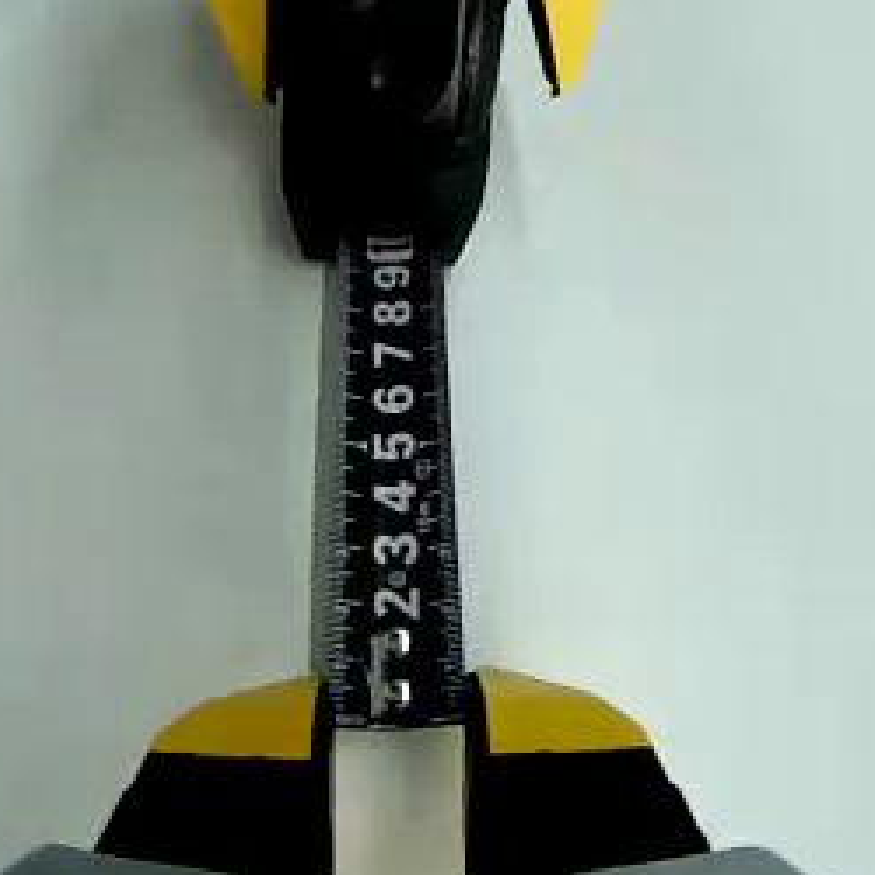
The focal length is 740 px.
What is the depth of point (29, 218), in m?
0.183
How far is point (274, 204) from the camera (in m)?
0.186
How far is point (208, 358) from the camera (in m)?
0.163
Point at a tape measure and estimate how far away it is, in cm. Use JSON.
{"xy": [390, 663], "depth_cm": 11.4}
